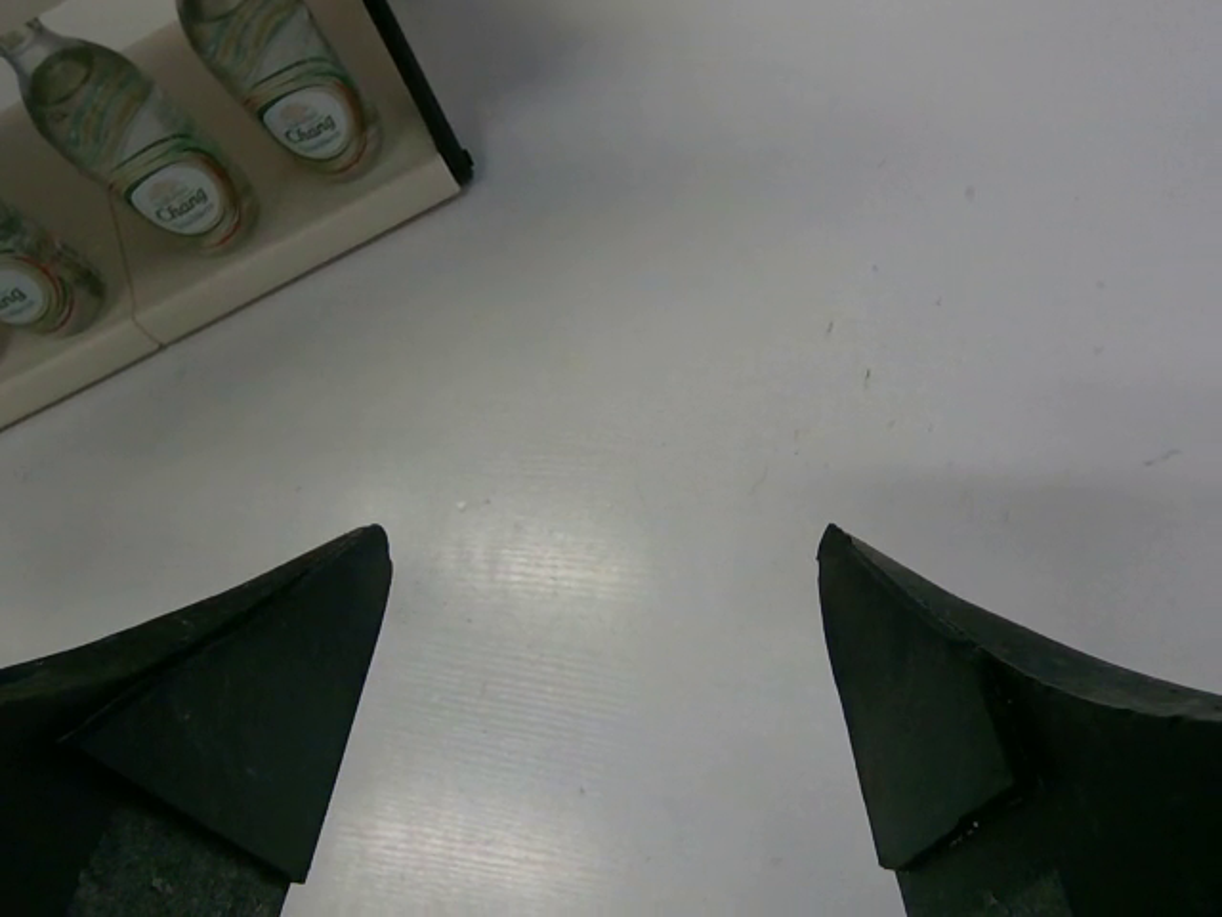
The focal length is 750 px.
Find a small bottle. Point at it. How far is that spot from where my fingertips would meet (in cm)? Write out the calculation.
Where the fingertips would meet: at (599, 548), depth ≈ 14.9 cm
Small bottle: at (96, 106), depth ≈ 38.8 cm
Ahead = object depth - fingertip depth = 38.8 - 14.9 = 23.9 cm
Right of the fingertips ≈ -27.2 cm
Down from the fingertips ≈ -20.1 cm
Distance = sqrt(ahead^2 + right^2 + down^2) = sqrt(23.9^2 + (-27.2)^2 + (-20.1)^2) = 41.4 cm
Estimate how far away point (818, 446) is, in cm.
41.1
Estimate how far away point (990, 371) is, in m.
0.407
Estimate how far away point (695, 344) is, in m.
0.442
